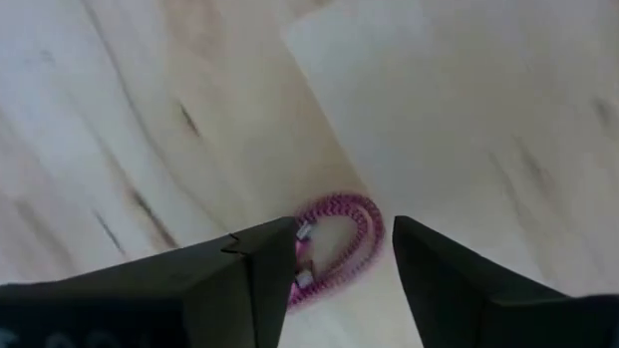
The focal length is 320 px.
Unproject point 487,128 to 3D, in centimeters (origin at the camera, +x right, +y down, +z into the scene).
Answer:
(5.8, -1.5, 10.4)

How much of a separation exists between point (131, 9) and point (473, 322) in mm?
133

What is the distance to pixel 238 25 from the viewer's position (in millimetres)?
106

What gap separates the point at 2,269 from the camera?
5.41 inches

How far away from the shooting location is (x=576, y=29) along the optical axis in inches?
3.75

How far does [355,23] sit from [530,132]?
2.62 inches

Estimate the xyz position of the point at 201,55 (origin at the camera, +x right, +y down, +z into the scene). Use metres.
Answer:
(-0.036, -0.040, 0.109)

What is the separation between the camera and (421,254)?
8.2cm

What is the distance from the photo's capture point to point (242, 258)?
0.067m

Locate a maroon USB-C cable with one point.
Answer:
(370,214)

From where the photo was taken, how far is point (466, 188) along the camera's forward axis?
0.109 metres

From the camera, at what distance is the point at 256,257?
0.072 metres

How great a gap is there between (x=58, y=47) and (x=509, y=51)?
0.151m

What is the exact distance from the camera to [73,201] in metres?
0.127

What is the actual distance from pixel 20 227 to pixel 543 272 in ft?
0.665

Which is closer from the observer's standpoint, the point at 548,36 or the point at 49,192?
the point at 548,36
